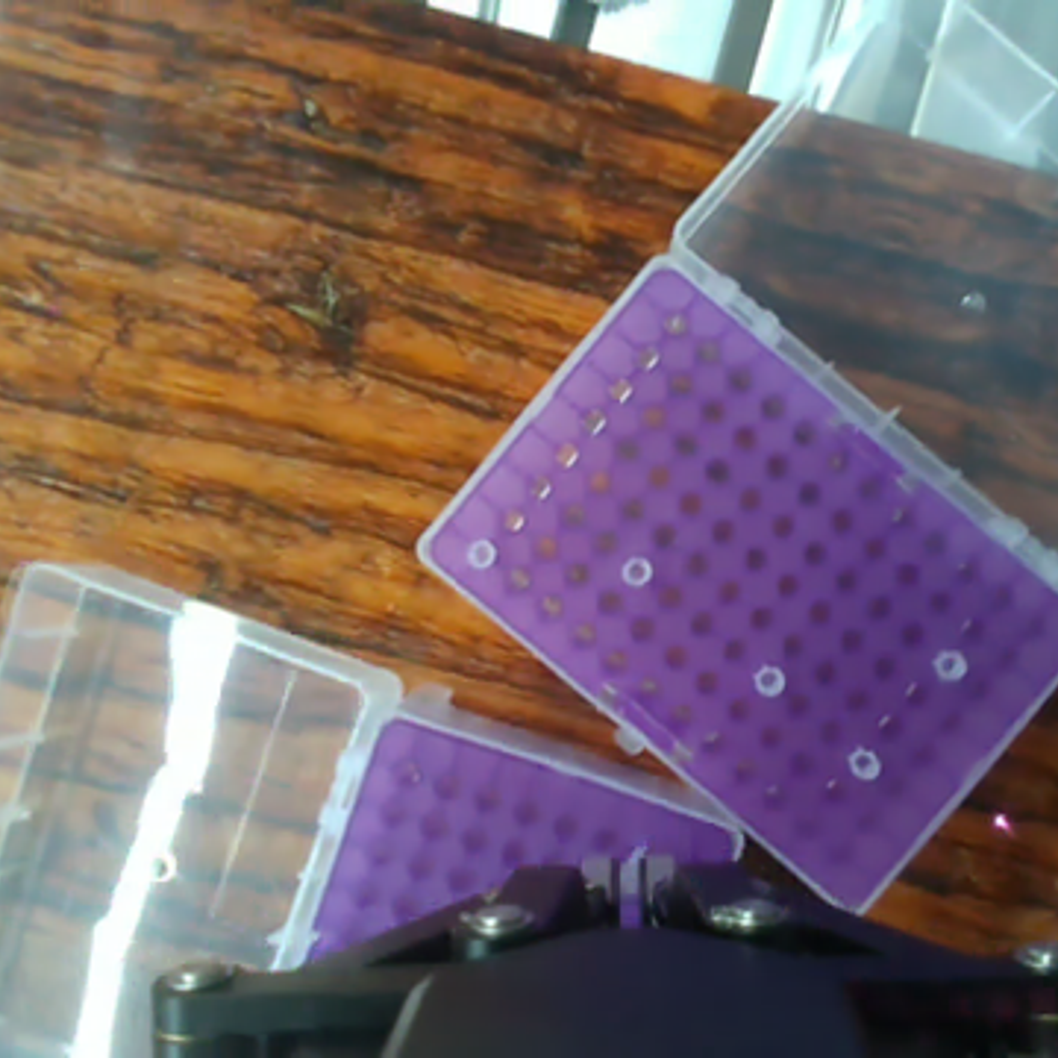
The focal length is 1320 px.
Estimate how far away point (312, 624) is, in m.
0.322
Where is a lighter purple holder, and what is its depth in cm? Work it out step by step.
Location: (756, 589)
Endpoints: (536, 399), (979, 772)
Apparent span = sqrt((979 - 536)**2 + (772 - 399)**2) = 579 px
Actual span ~ 12.1 cm
Depth = focal length * actual span / apparent span = 1320 * 12.1 / 579 = 27.6 cm
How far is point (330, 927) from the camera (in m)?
0.281
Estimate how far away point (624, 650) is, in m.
0.278
